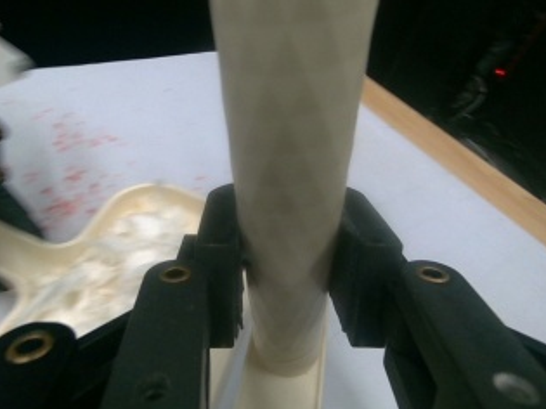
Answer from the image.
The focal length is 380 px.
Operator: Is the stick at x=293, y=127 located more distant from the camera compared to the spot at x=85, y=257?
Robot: nope
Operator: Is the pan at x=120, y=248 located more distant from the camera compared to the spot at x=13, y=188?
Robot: nope
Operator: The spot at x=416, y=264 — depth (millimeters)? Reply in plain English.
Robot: The distance from the camera to the spot at x=416, y=264 is 78 mm.
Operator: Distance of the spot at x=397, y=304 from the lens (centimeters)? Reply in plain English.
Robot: From where the picture was taken, the spot at x=397, y=304 is about 7.6 cm away.
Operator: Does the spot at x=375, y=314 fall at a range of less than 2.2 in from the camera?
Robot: nope
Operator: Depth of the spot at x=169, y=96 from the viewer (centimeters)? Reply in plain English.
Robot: The distance from the camera to the spot at x=169, y=96 is 35.8 cm.
